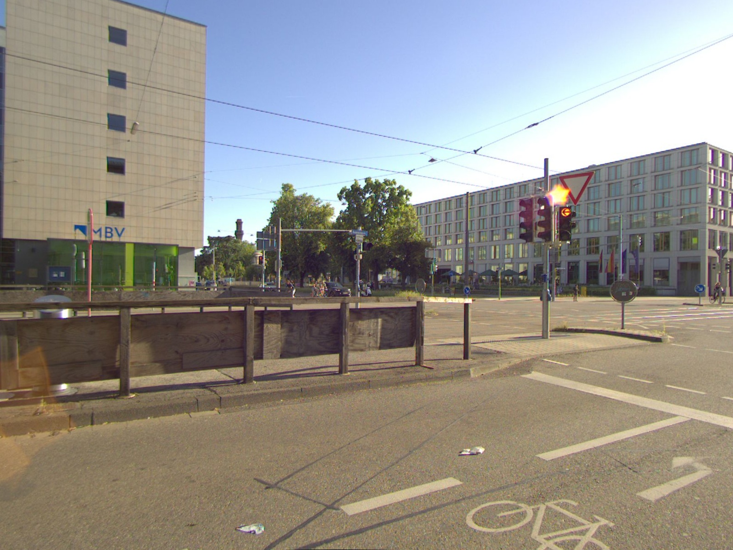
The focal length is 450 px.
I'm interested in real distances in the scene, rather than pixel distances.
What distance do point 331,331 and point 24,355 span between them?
3610mm

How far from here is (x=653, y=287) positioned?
2861 inches

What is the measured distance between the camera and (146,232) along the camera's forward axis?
118ft

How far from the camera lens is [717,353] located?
975cm

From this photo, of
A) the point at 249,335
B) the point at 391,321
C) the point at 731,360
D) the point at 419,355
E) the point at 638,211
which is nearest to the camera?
the point at 249,335

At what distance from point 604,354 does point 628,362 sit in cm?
75

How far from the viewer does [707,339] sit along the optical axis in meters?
11.9

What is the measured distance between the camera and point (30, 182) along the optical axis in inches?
1245

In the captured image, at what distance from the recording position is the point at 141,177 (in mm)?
35753

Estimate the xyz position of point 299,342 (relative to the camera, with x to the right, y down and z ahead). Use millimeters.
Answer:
(-921, 889, 6114)

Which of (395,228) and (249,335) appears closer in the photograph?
(249,335)

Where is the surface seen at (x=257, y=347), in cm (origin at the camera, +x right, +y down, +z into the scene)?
(-142, 91, 579)

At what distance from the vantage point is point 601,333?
477 inches

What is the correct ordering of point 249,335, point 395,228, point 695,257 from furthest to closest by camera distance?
point 695,257 → point 395,228 → point 249,335

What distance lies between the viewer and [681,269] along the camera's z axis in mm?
74850

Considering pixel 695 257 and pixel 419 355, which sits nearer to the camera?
pixel 419 355

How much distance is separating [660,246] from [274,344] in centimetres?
8723

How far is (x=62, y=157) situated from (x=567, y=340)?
36.6m

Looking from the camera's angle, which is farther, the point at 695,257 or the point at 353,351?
the point at 695,257

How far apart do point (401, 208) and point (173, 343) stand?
55.2 metres

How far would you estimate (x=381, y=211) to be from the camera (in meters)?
67.9

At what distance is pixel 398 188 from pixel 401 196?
9.12 ft

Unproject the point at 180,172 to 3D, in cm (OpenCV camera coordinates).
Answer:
(-1582, -835, 3741)
